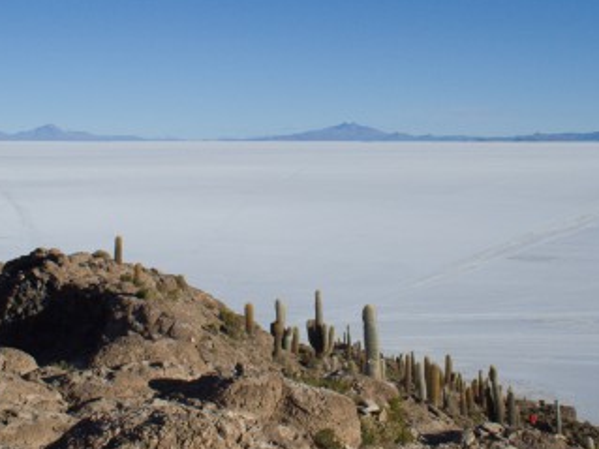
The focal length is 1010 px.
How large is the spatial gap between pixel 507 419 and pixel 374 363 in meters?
2.50

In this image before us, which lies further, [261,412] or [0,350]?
[0,350]

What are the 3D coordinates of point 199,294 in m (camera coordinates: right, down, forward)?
(-1.98, 1.36, 20.12)

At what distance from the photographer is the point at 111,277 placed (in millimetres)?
18427

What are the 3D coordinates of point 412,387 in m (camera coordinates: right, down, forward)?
(1.98, 2.87, 18.21)

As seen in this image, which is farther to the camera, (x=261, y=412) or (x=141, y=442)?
(x=261, y=412)

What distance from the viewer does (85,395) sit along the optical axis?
36.0ft

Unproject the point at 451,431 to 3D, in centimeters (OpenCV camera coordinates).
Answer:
(200, 270, 1361)

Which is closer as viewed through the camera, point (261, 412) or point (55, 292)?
point (261, 412)

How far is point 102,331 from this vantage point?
16.0 meters

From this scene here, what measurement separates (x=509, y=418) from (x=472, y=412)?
2.11ft

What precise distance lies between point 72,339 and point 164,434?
9811mm

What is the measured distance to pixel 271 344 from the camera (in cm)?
1883

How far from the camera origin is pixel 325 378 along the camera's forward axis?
14928 mm

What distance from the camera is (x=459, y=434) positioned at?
13.0 m

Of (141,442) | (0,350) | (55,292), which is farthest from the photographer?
(55,292)

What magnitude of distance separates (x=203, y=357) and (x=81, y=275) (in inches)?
169

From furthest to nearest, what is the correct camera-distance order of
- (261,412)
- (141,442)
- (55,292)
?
(55,292), (261,412), (141,442)

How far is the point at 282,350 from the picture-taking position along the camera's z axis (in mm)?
18918

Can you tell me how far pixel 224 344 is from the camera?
1650 cm

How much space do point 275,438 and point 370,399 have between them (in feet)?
14.2

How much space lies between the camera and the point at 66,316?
1716cm

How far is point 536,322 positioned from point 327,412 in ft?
63.9
